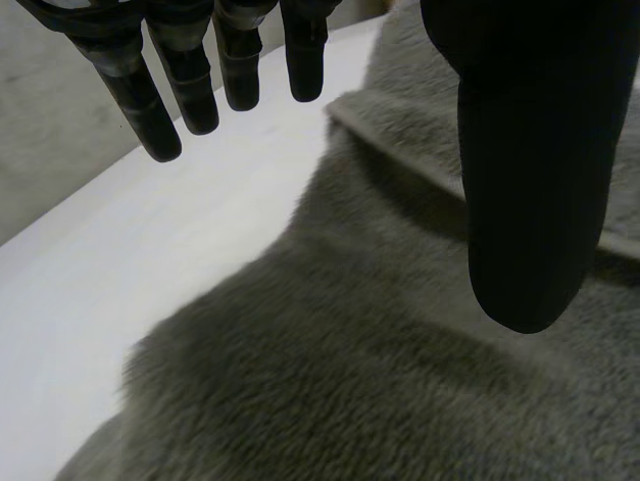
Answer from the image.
| the surface at (101, 90) camera range (inches) | 25.4 |
| depth of the surface at (106, 365) (inches) | 9.8 |
| greater camera distance (the surface at (105, 245), the surface at (35, 351)) | surface at (105, 245) |
| d(the surface at (242, 127), the surface at (35, 351)) (inches) | 13.6 |
| far object the surface at (242, 127) vs the surface at (186, 256) | surface at (242, 127) |
